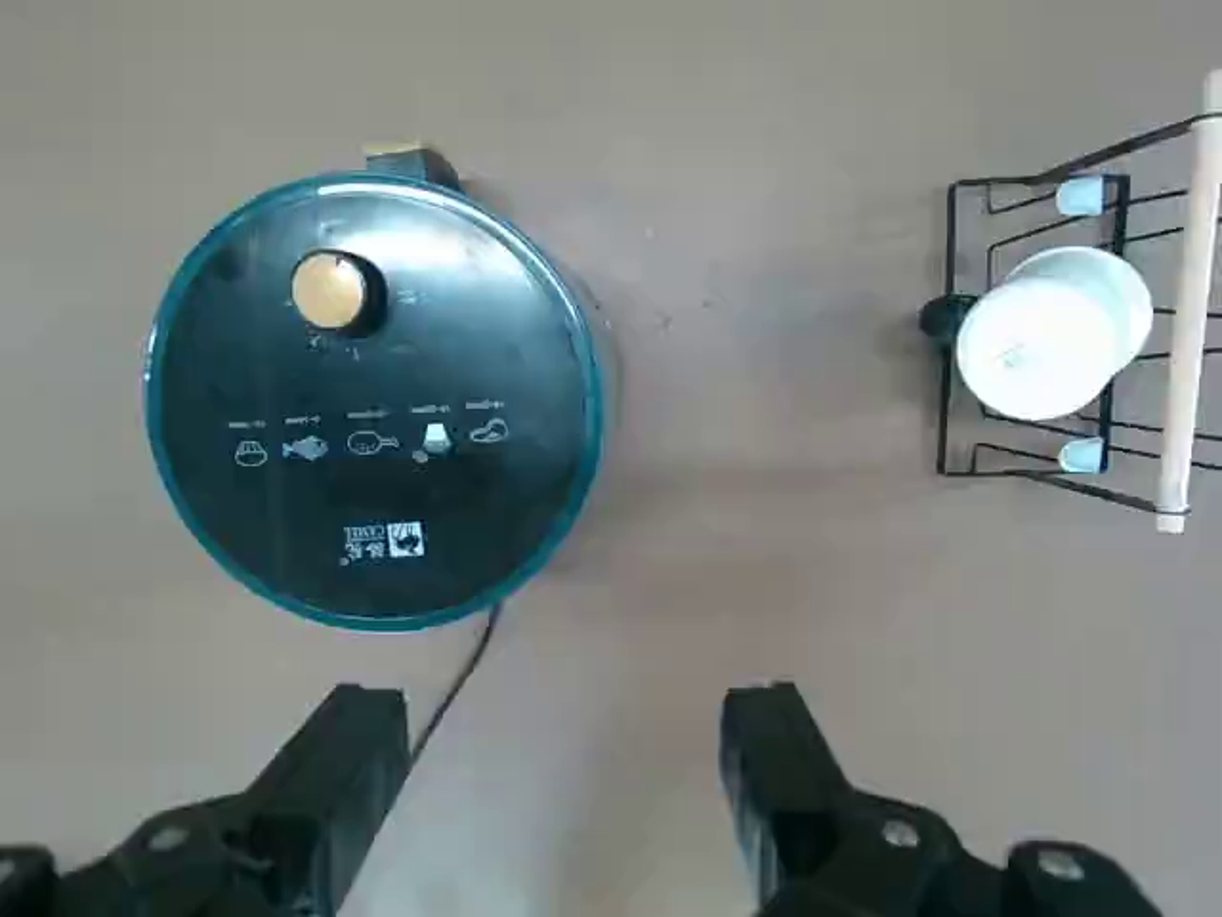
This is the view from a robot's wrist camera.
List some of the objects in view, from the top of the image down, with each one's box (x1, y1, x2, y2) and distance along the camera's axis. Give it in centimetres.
black wire rack: [920, 117, 1199, 512]; 51.1 cm
white cup: [957, 246, 1153, 420]; 42.8 cm

